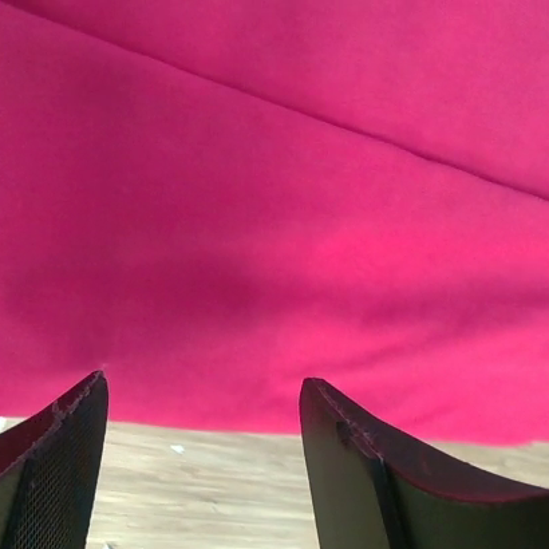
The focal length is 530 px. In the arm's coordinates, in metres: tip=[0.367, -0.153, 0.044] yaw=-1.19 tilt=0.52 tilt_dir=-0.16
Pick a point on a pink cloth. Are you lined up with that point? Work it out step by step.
Pink cloth: pixel (213, 202)
Spot straight below the gripper: (181, 339)
Offset right in the image: about 0.011 m
Offset up in the image: about 0.045 m
Image right, in the arm's axes = (cos(yaw), sin(yaw)) = (cos(-1.19), sin(-1.19)) = (0.372, -0.928)
Image up, in the arm's axes = (-sin(yaw), cos(yaw)) = (0.928, 0.372)
Move = offset right * image right + offset up * image up = 0.011 * (0.372, -0.928) + 0.045 * (0.928, 0.372) = (0.046, 0.007) m
Goal = tip + move = (0.367, -0.153) + (0.046, 0.007) = (0.413, -0.146) m
Length of the move = sqrt(0.046^2 + 0.007^2) = 0.047 m
Lined up (within 0.02 m)? 0.047 >= 0.02, so no
